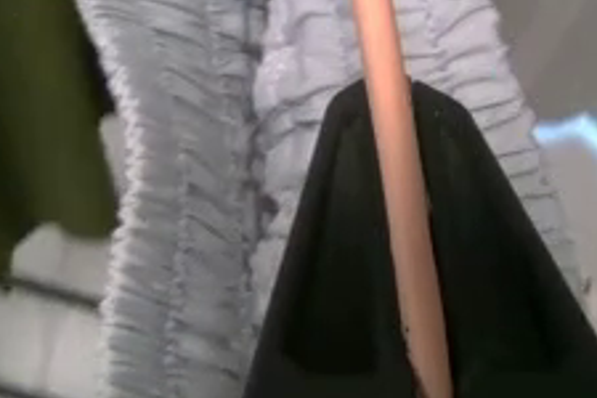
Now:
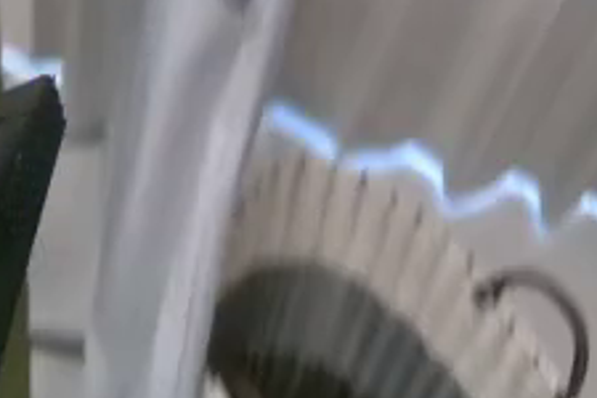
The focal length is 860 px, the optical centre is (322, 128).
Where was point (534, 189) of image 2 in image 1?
out of view
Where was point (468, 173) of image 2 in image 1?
out of view
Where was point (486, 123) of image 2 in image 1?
out of view
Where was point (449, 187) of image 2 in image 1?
out of view
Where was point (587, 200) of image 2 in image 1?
out of view
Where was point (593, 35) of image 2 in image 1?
out of view
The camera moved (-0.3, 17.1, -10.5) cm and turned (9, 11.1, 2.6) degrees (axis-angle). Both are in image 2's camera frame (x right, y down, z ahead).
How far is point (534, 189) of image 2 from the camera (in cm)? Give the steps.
Match in image 1: out of view, so can't triangulate
Estimated depth ≈ 164.3 cm
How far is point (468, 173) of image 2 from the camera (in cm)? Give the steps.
Match in image 1: out of view, so can't triangulate
Estimated depth ≈ 161.2 cm
